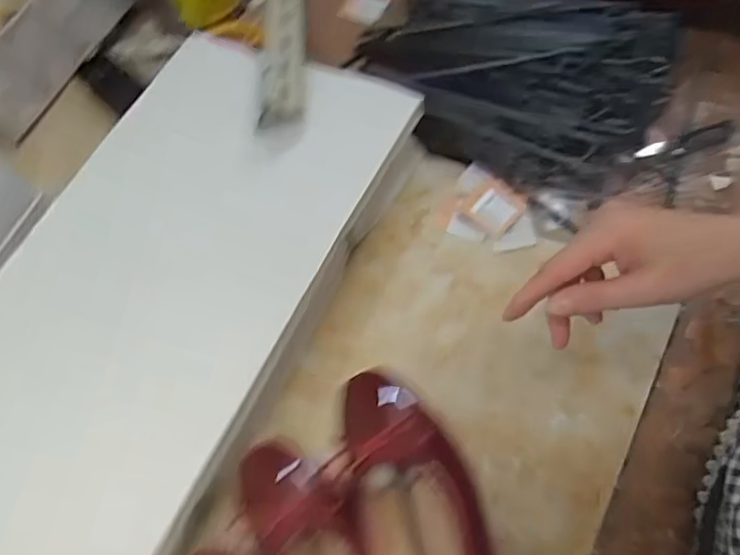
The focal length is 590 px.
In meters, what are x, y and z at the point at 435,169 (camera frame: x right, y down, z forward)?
(0.066, -0.106, 0.602)

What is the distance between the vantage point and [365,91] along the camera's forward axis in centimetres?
55.3

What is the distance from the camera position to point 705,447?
0.452m

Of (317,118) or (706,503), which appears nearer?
(706,503)

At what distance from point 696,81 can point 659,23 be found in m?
0.074

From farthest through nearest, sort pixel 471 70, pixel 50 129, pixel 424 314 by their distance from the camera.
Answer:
1. pixel 50 129
2. pixel 471 70
3. pixel 424 314

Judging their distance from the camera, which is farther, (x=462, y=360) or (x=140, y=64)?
(x=140, y=64)

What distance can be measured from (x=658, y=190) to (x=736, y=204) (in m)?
0.070

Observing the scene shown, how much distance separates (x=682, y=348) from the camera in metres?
0.484

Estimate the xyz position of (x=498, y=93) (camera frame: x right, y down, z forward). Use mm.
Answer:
(132, -186, 619)

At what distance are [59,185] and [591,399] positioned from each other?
2.115 feet

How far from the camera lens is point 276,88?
21.39 inches

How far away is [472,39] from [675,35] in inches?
8.15

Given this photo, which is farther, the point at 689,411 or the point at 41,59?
the point at 41,59

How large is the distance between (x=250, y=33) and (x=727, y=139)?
1.700 feet

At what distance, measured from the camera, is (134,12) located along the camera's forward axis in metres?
0.749

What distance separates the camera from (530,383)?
0.493 metres

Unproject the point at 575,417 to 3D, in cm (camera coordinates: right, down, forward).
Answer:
(16.9, 11.5, 47.2)

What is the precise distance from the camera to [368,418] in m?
0.390

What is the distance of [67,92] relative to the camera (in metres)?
0.697

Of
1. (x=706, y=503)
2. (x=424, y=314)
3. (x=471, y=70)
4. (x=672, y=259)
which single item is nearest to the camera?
(x=672, y=259)

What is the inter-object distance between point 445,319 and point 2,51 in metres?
0.551

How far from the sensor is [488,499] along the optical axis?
1.458 ft
